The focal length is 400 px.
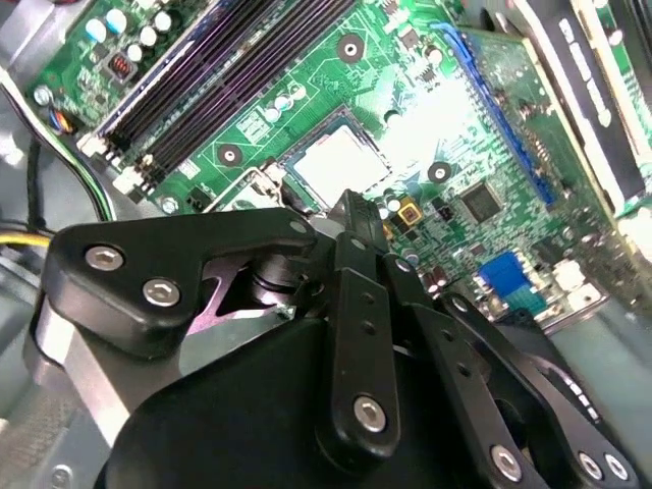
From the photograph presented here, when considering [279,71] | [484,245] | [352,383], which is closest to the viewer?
[352,383]

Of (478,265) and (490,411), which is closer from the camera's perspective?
(490,411)

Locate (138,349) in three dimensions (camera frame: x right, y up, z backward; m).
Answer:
(-0.032, -0.019, -0.069)

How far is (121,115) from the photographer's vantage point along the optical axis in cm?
16.7

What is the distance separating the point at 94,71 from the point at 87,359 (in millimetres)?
156

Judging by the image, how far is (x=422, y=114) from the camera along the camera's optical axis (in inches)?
7.48

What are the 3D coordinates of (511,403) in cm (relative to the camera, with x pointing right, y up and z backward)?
(4.7, -4.0, -10.0)

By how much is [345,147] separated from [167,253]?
128mm

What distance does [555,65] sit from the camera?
4.48 inches

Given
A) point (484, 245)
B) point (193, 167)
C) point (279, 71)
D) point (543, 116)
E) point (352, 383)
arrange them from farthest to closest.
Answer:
point (484, 245) > point (193, 167) > point (279, 71) > point (543, 116) > point (352, 383)

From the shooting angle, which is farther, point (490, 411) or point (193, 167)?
point (193, 167)

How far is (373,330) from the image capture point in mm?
84

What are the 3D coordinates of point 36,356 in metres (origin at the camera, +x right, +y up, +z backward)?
(-0.057, -0.023, -0.079)

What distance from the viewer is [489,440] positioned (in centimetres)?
6.9

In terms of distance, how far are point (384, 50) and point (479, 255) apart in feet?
0.411

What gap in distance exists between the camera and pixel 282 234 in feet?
0.357

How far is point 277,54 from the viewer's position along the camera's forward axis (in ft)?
0.567

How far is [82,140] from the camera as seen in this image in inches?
6.70

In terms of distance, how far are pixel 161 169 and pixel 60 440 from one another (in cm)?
12.0

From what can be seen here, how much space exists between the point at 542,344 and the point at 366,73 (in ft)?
0.464

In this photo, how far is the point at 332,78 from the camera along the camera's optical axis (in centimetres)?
18.1

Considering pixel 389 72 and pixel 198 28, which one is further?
pixel 389 72

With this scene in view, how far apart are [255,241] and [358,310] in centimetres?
3.1
